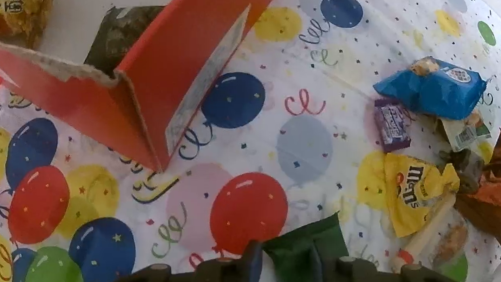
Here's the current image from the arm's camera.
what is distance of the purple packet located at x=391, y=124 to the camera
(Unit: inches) 8.3
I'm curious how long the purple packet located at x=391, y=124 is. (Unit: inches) 1.5
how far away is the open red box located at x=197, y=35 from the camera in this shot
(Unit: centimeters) 10.7
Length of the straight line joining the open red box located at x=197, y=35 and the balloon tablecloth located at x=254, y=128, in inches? 3.4
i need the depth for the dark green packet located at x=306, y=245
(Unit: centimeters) 17.1
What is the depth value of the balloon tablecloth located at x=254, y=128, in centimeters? 18.7
